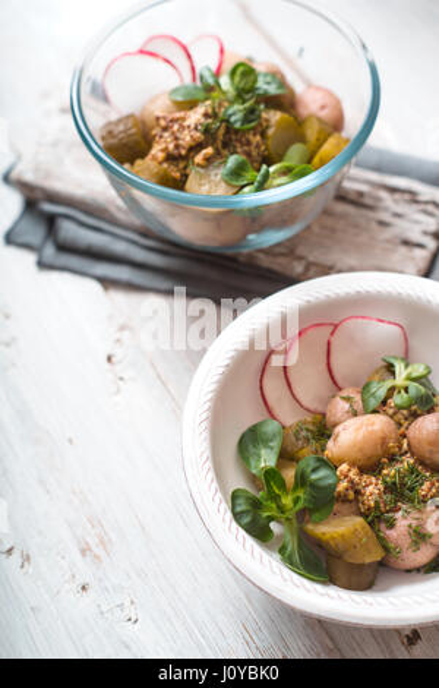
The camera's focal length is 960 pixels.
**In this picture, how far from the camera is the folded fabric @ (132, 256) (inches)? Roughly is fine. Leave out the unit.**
18

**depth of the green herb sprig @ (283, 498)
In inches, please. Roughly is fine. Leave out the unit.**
14

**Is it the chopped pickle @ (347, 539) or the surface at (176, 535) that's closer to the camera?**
chopped pickle @ (347, 539)

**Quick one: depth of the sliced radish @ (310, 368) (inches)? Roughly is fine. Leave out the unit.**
16

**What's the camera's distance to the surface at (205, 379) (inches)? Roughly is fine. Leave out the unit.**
15

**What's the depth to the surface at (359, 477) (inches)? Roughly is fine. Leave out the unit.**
14

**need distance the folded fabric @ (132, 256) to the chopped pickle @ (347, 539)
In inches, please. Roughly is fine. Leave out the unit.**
7

